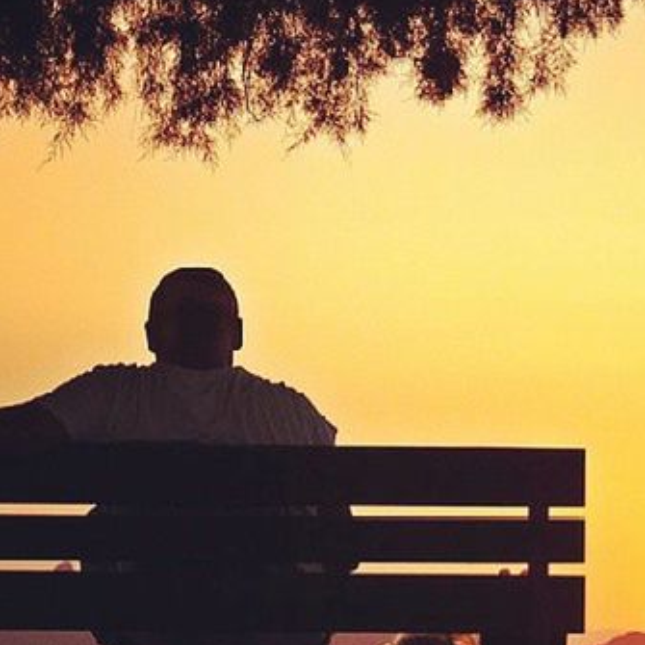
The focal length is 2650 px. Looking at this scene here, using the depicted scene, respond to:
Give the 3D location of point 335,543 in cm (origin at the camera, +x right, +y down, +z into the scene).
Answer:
(3, 52, 619)

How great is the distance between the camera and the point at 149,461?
6171 mm

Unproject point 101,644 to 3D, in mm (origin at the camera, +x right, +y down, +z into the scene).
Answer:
(-525, 761, 6271)

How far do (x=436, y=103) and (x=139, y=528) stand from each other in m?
3.53

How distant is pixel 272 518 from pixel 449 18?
3291 mm

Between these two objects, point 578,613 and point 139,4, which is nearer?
point 578,613

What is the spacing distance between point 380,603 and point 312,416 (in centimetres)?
84

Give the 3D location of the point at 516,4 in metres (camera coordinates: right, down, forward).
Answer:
(0.65, -1.05, 8.84)

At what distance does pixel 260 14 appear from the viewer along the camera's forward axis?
902cm

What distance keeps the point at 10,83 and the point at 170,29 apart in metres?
1.03

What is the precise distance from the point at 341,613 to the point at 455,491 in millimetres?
390

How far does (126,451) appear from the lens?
6.16 m

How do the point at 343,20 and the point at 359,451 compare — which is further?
the point at 343,20

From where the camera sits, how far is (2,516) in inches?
243

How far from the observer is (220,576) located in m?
6.17

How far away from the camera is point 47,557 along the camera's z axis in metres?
6.22

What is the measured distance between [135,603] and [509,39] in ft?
11.8

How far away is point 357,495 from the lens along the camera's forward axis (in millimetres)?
6165

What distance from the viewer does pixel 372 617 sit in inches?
242

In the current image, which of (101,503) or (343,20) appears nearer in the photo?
(101,503)

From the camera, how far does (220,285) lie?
267 inches
